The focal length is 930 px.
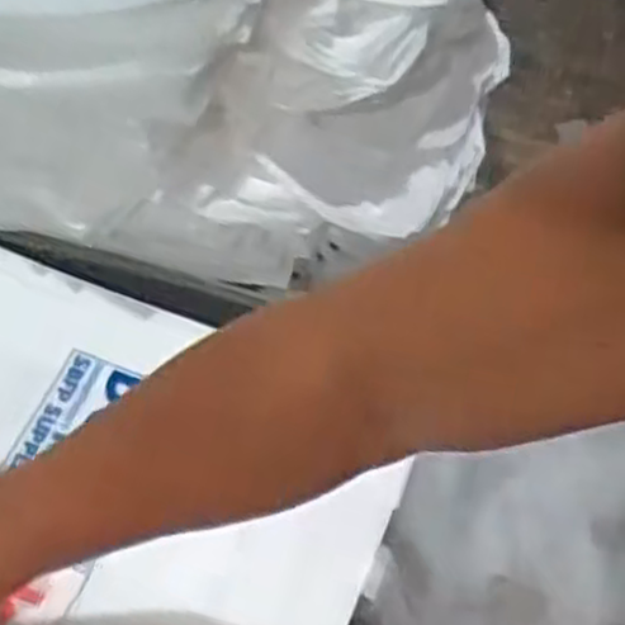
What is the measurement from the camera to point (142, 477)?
0.420m

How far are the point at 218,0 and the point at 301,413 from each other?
30.5 centimetres

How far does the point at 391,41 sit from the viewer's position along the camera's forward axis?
24.06 inches

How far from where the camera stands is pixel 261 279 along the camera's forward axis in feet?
2.324

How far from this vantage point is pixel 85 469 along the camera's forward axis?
0.440 m

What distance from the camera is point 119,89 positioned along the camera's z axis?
575mm

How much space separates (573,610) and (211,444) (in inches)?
45.81

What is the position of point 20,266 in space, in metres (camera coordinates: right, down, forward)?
(-0.214, -0.035, 0.688)

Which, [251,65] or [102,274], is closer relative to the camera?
[251,65]

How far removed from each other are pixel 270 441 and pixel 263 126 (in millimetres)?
317

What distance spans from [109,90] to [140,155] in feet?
0.148

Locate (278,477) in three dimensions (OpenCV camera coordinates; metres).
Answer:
(-0.014, 0.070, 0.408)

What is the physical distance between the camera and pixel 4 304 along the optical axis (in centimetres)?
66.4

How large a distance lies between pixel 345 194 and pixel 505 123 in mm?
1381

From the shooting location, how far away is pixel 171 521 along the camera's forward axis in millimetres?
438

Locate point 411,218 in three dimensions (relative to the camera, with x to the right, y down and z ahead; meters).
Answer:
(0.071, -0.069, 0.661)

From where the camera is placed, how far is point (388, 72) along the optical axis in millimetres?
607

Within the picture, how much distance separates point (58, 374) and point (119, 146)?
171mm

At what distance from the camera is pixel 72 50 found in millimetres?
590
